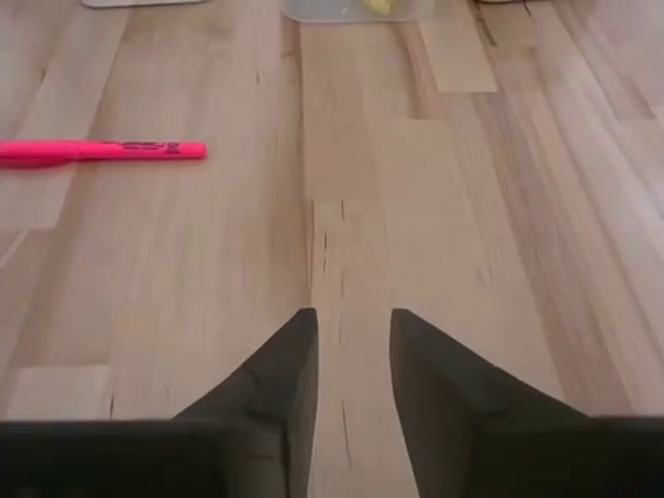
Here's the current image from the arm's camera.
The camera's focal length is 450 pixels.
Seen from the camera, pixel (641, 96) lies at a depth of 0.309 m.
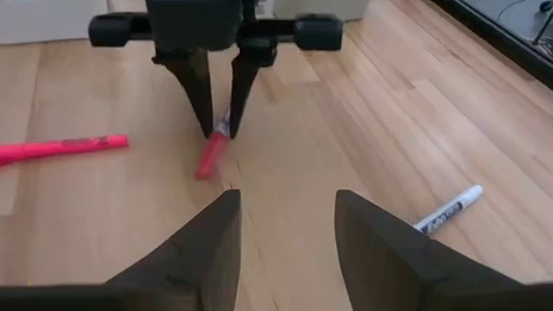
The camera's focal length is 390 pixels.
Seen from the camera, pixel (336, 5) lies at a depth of 0.471 m.
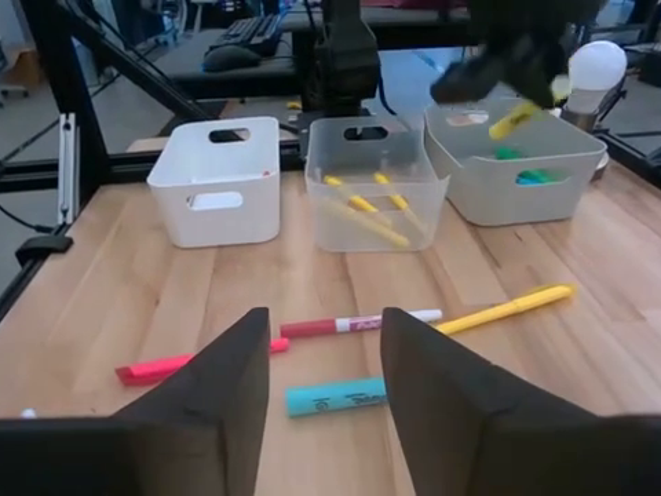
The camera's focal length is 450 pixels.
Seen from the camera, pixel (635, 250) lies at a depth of 0.465 m.
